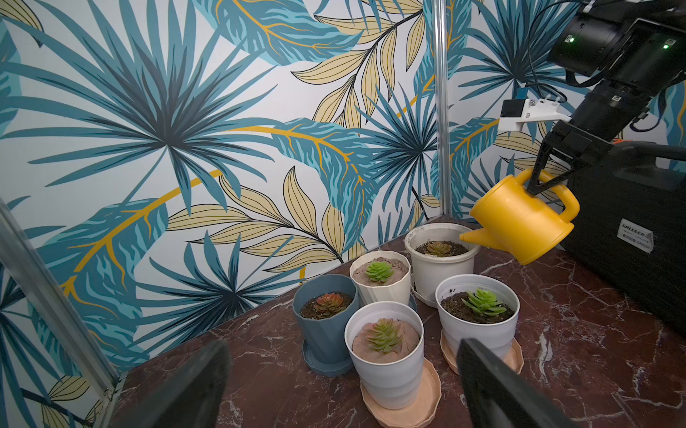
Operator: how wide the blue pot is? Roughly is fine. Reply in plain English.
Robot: The span of the blue pot from edge to edge is 12 cm.
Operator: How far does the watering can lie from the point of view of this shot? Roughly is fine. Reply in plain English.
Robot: The distance from the camera to the watering can comes out to 38 cm.
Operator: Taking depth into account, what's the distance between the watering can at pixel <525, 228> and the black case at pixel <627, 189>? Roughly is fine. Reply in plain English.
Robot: The watering can at pixel <525, 228> and the black case at pixel <627, 189> sit about 30 cm from each other.
